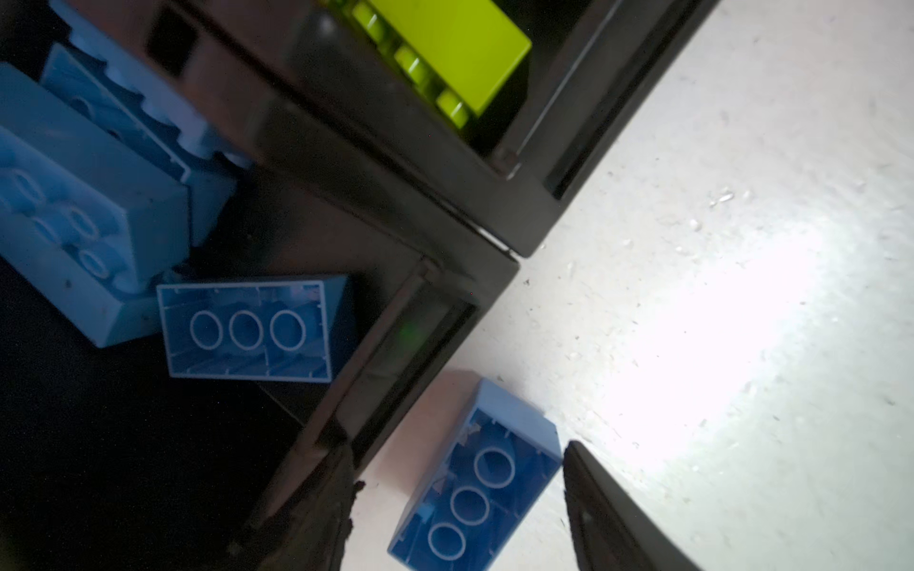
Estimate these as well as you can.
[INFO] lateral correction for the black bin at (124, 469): left
